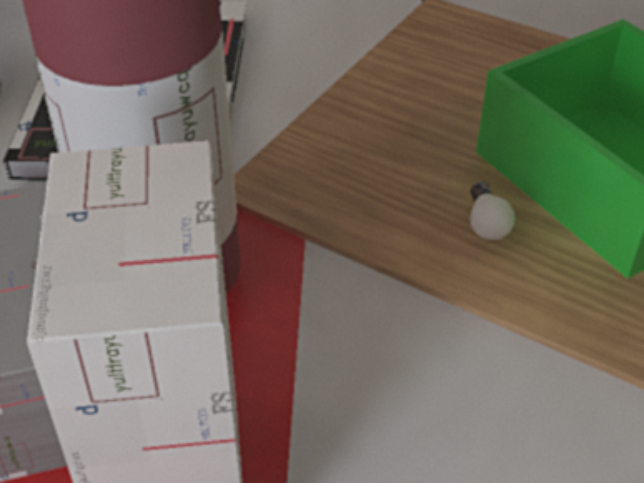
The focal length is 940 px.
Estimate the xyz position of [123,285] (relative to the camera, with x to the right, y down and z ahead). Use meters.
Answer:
(-0.066, 0.015, 0.308)

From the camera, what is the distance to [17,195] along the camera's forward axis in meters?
0.475

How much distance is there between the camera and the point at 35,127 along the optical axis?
0.615 m

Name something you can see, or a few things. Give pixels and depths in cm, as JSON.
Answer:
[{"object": "bin", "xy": [641, 127], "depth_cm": 62.7}, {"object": "box", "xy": [142, 358], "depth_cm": 30.3}]

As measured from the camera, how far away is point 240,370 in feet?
1.607

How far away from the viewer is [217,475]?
1.165 ft

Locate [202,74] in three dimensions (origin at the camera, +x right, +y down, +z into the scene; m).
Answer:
(-0.054, -0.076, 0.425)

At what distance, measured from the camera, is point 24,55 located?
2.322 feet

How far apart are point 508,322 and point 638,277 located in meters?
0.084

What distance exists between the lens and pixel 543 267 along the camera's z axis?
53.8 centimetres

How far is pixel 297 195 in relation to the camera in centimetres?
58.3

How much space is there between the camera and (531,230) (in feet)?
1.839
